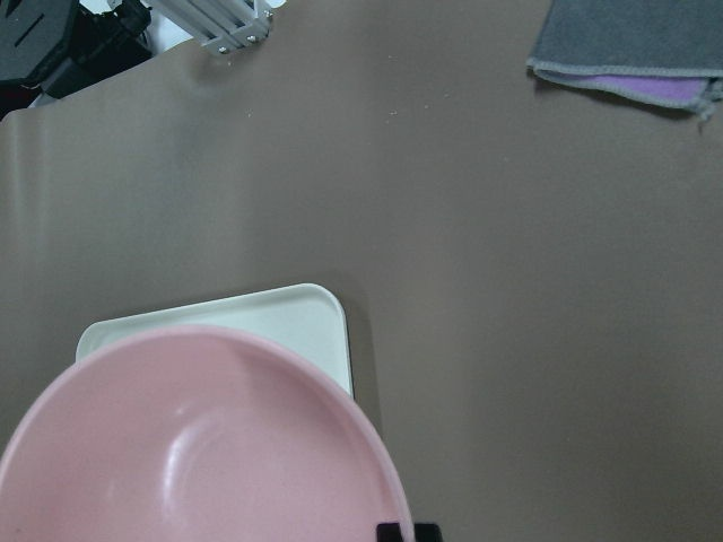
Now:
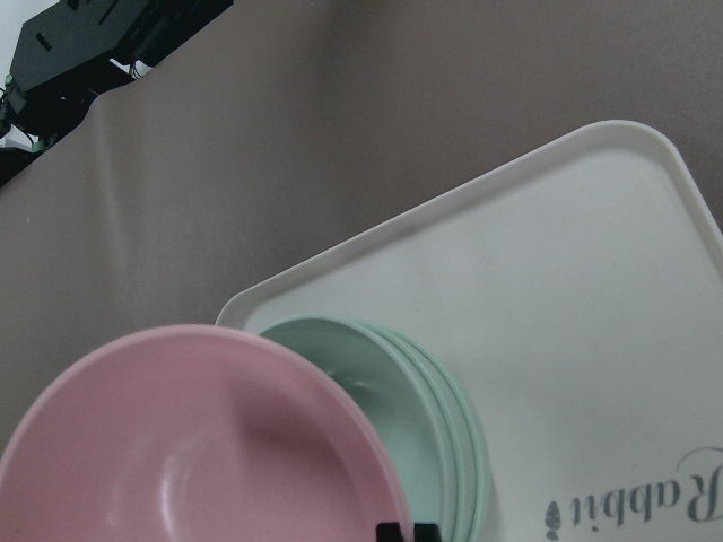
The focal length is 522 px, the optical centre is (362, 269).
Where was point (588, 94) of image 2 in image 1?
[320, 253]
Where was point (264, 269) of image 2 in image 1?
[119, 306]
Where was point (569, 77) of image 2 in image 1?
[313, 237]
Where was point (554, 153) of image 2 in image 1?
[290, 290]
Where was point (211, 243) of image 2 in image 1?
[86, 273]
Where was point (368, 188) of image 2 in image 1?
[191, 270]
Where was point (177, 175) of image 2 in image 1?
[67, 208]
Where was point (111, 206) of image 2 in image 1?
[16, 214]
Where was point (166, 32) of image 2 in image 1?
[69, 72]
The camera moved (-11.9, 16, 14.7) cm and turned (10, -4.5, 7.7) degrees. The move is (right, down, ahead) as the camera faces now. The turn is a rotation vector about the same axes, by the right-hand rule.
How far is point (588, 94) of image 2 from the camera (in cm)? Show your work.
In image 1: (320, 253)
Lens distortion: small
Without the rotation = (320, 253) rotated by (-10, 4.5, -7.7) degrees = (365, 347)
Shift in y = 347 - 94 = 253 px
Pixels from centre = 347 - 269 = 78 px
Depth = (focal length · move down - pixels from centre · move ahead) / shift = (522 · 16 - 78 · 14.7) / 253 = (8352 - 1146.6) / 253 = 7205.4 / 253 = 28.5 cm
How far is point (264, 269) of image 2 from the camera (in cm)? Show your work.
In image 1: (119, 306)
Lens distortion: small
Without the rotation = (119, 306) rotated by (-10, 4.5, -7.7) degrees = (173, 427)
Shift in y = 427 - 269 = 158 px
Pixels from centre = 427 - 269 = 158 px
Depth = (focal length · move down - pixels from centre · move ahead) / shift = (522 · 16 - 158 · 14.7) / 158 = (8352 - 2322.6) / 158 = 6029.4 / 158 = 38.2 cm
